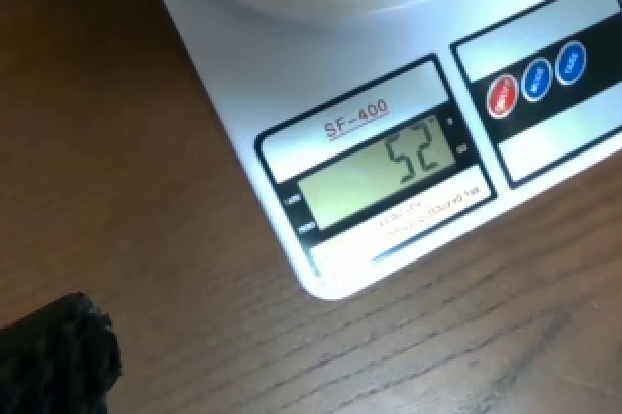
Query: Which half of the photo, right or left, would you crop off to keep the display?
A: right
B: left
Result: B
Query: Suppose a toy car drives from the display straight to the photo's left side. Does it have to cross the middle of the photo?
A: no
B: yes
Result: B
